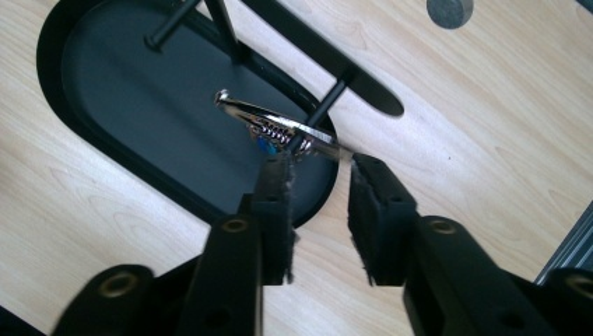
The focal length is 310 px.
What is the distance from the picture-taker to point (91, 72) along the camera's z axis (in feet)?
0.967

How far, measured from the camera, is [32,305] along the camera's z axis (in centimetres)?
30.3

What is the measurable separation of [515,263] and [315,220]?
0.223 meters

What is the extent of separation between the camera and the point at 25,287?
30.2 centimetres

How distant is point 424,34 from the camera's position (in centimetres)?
31.0

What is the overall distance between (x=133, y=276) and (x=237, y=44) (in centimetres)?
25.7

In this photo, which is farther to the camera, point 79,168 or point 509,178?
point 509,178

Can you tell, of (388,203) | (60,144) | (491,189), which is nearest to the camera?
(388,203)

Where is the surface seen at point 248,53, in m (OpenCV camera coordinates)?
(-0.047, -0.112, 0.298)

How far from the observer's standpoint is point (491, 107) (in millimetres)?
316

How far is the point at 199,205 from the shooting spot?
0.304 metres

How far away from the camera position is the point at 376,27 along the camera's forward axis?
1.010 feet

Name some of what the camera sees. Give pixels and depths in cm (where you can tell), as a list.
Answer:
- ring (273, 122)
- small grey disc (449, 11)
- rack bar (315, 53): 12.0 cm

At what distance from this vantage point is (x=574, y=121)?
321 mm

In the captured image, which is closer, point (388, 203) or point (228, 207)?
point (388, 203)

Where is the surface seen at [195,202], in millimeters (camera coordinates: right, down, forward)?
(-101, 35, 303)

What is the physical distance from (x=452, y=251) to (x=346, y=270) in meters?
0.270
